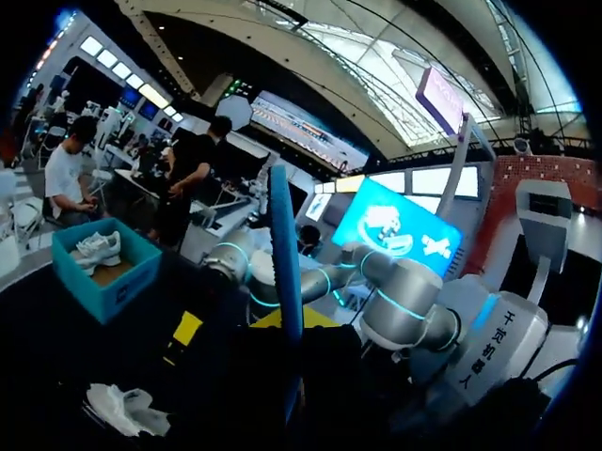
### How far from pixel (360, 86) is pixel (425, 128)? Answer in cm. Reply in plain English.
It's about 219 cm.

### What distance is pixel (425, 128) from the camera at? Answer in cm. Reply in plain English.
About 408 cm.

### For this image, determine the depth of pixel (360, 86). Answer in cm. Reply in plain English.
Its depth is about 448 cm.

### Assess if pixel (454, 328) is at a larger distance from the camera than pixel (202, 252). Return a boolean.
false

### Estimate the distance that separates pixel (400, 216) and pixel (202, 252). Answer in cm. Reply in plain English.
~237 cm

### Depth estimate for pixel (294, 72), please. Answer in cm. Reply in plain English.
Somewhere near 456 cm.

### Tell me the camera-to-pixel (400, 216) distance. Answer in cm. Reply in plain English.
Approximately 150 cm.

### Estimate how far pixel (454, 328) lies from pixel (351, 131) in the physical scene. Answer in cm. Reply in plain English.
roughly 693 cm

